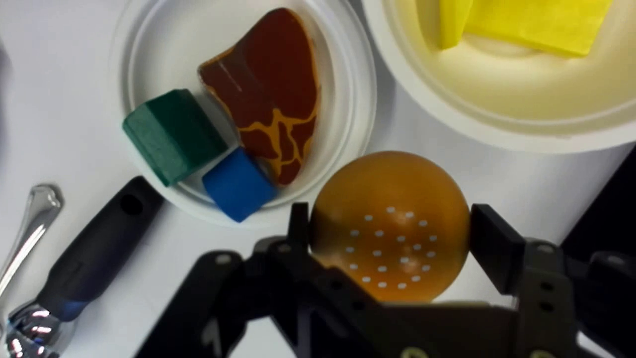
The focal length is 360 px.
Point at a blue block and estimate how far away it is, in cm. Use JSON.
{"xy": [239, 183], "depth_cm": 19.9}
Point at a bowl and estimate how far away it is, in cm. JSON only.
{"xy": [497, 132], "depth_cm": 17.2}
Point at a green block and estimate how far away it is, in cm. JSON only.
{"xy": [175, 134], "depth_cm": 18.4}
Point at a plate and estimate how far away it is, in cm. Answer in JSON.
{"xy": [360, 95], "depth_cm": 19.0}
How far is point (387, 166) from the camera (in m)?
0.153
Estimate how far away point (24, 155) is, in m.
0.241
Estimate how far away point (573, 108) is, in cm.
18.0
